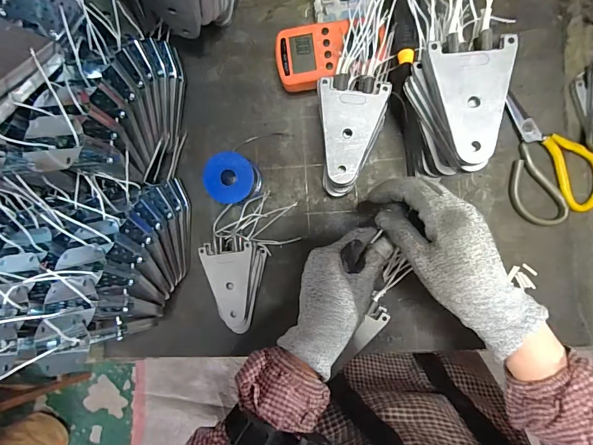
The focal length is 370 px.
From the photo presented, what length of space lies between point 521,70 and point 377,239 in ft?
1.032

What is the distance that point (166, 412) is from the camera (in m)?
1.398

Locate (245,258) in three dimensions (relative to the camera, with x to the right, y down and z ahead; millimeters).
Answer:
(-65, 45, 468)

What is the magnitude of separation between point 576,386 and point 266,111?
1.442 feet

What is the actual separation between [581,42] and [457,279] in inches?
15.56

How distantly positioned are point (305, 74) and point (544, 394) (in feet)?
1.279

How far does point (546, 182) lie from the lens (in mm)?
476

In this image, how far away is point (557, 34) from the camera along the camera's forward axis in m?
0.478

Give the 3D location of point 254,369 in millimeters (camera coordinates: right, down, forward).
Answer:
(-38, 132, 334)

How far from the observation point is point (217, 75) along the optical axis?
0.521 metres

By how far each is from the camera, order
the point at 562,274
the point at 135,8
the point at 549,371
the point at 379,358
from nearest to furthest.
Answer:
1. the point at 549,371
2. the point at 135,8
3. the point at 562,274
4. the point at 379,358

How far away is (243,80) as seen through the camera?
1.708 feet

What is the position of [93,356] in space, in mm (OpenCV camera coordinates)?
(-294, 194, 536)

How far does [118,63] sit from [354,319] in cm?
34.1

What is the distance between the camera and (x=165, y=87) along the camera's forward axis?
464 millimetres

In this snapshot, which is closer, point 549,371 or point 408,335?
point 549,371

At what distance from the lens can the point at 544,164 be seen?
47.9 centimetres

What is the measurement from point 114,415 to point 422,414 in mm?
1307

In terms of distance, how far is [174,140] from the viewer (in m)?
0.502

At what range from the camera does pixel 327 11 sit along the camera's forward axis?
0.473 m

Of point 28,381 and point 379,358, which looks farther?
point 28,381

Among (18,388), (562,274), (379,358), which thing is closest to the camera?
(562,274)
